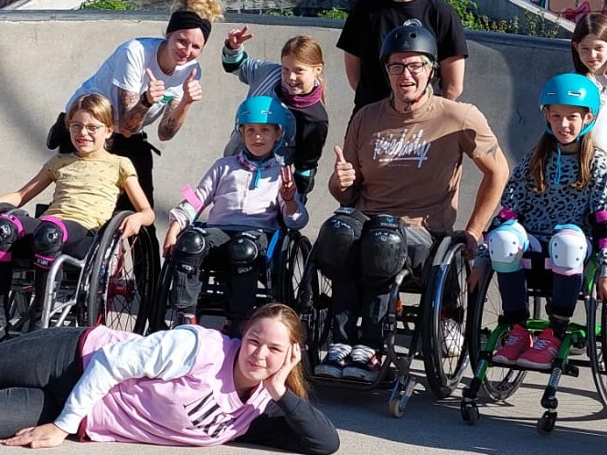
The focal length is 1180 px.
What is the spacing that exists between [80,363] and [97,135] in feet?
5.98

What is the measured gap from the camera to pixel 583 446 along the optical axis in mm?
4364

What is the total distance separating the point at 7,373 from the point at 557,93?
2.35 m

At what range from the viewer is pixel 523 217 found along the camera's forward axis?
4.77 metres

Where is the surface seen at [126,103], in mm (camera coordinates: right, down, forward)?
(-889, -625, 5983)

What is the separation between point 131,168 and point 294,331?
6.57ft

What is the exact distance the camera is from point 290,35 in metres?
10.1

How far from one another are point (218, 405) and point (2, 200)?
72.3 inches

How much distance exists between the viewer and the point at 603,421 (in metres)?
4.78

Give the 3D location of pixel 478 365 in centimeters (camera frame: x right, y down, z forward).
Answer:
(67, 53, 452)

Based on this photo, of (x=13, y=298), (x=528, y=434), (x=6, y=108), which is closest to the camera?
(x=528, y=434)

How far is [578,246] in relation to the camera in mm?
4369

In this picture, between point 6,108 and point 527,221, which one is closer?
point 527,221

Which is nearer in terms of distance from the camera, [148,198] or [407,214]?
[407,214]

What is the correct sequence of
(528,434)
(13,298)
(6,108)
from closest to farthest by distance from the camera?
(528,434)
(13,298)
(6,108)

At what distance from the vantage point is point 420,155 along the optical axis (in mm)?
5135

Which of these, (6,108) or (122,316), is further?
(6,108)

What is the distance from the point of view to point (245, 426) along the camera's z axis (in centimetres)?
402

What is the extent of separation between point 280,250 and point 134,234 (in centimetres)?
76

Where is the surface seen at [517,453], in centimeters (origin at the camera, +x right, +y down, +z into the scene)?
(76, 80, 419)

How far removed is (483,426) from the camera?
4.61m

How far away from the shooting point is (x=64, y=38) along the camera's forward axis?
1005 centimetres

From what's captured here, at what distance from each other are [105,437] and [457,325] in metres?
1.62
